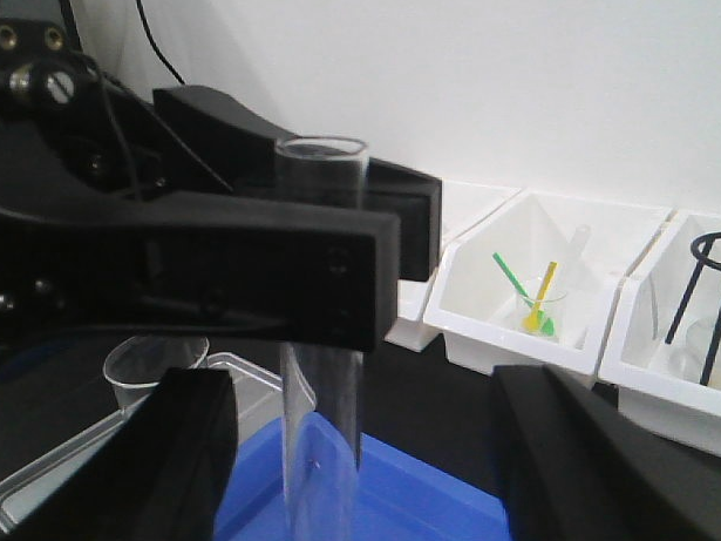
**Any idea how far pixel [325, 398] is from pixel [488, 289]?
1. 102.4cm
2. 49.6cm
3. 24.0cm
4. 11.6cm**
2.

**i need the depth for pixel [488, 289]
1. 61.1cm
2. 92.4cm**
1.

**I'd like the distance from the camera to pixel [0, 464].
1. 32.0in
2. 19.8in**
2.

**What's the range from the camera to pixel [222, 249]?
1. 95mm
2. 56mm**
1.

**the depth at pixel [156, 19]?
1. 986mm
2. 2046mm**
1.

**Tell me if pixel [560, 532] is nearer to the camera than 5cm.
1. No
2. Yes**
1.

